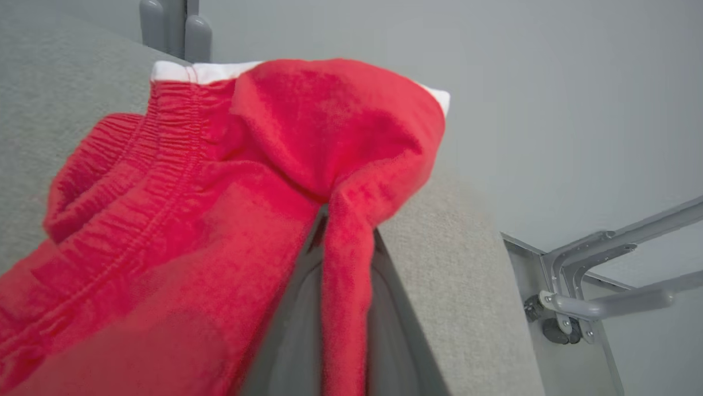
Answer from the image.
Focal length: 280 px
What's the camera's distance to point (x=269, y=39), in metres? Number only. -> 0.428
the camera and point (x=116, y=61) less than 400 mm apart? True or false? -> True
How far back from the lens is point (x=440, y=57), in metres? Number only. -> 0.432
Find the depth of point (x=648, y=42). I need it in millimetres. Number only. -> 381
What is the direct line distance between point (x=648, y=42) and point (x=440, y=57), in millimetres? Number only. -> 299
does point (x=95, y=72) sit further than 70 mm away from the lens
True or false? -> True
